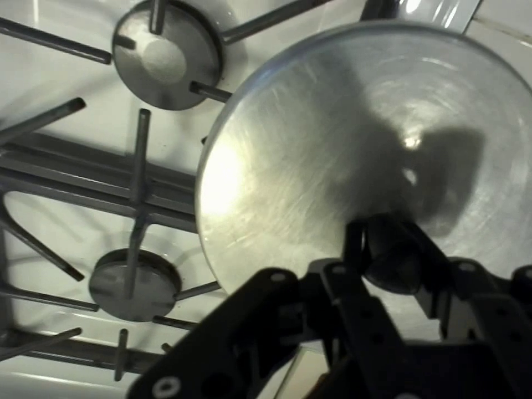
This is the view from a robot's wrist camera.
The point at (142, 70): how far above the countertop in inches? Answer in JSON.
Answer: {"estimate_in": 0.0}
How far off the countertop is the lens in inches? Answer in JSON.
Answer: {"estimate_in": 10.9}
